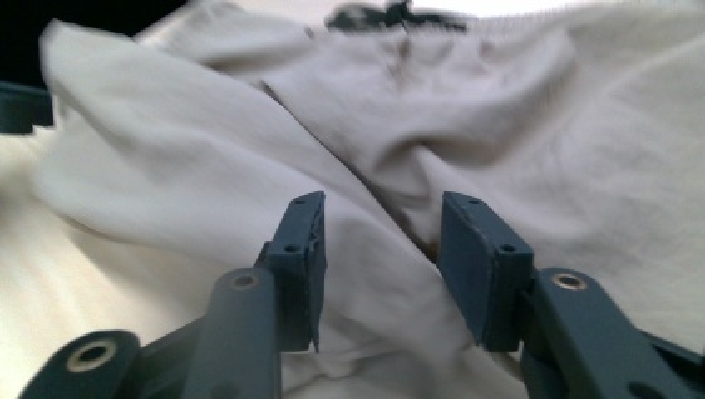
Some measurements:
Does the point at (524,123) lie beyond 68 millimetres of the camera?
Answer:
Yep
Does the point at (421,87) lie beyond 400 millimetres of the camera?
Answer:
Nope
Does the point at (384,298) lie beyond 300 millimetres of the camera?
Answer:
Nope
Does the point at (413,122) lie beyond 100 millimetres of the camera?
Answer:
Yep
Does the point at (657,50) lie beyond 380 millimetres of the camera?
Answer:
Nope
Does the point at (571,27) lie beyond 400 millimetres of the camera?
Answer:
Nope
